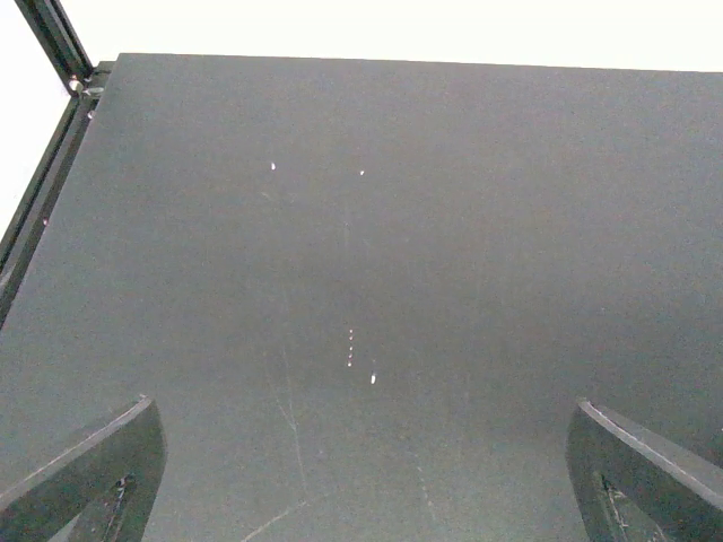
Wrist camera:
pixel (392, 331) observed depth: 34.5cm.
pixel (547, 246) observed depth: 39.6cm.
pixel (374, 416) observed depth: 31.1cm.
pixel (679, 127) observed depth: 49.5cm.
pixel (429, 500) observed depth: 28.5cm.
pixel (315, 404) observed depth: 31.3cm.
